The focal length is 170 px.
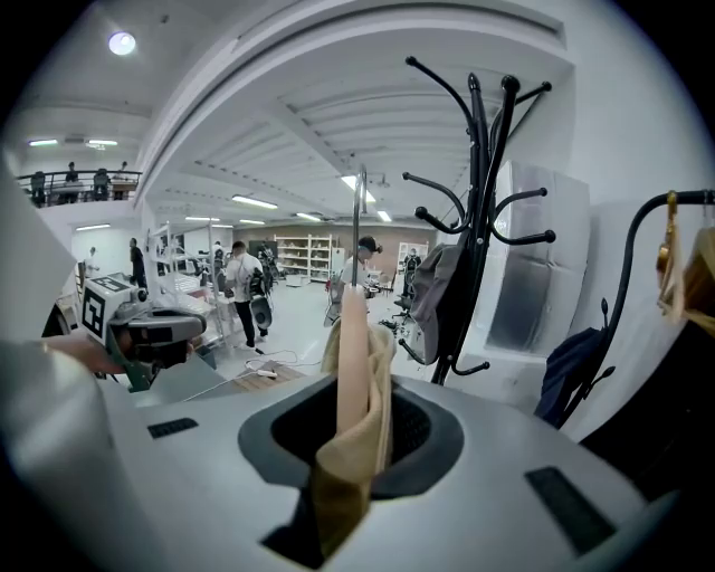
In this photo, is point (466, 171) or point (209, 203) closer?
point (466, 171)

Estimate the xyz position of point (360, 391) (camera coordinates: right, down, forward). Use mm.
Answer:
(1, 48, 69)

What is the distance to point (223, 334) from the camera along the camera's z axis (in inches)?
86.21

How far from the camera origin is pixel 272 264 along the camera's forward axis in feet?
17.200

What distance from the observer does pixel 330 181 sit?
2970mm

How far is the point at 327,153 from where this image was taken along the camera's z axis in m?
1.809

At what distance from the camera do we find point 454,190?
280.3 cm

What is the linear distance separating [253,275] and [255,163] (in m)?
1.865

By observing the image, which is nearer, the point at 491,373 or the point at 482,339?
the point at 491,373

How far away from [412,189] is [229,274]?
11.761 feet

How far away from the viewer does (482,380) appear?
47.7cm

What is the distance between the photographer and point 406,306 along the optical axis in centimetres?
373.8

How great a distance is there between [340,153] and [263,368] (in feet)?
9.830

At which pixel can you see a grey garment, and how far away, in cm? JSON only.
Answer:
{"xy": [435, 293], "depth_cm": 32.5}

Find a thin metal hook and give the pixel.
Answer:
[355, 232]

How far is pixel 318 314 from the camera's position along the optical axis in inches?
151.01

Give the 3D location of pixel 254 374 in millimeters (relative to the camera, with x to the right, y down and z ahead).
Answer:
(-1188, 1015, 1626)

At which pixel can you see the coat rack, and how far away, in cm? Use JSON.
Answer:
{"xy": [486, 212], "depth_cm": 24.6}

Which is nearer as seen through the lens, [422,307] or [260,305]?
[422,307]

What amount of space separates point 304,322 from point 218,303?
1.699 meters
